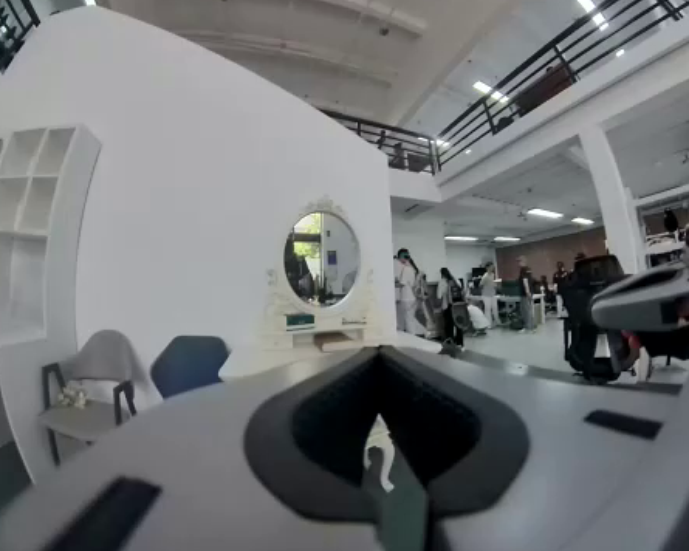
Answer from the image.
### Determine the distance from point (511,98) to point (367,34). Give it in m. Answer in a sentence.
The estimated distance from point (367,34) to point (511,98) is 2.91 m.

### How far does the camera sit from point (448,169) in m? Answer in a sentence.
From the viewpoint of this photo, point (448,169) is 2.97 m away.

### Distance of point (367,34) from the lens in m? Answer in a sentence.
From where the picture was taken, point (367,34) is about 2.86 m away.

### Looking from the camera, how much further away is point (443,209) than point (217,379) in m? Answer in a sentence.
The extra depth of point (443,209) over point (217,379) is 2.58 m.

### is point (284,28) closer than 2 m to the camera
nope

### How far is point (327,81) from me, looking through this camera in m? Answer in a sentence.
The distance between the lens and point (327,81) is 3.97 m.

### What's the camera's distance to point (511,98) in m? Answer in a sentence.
The camera depth at point (511,98) is 1.92 m.

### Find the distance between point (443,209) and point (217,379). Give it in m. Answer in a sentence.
From point (443,209) to point (217,379) it is 3.92 m.

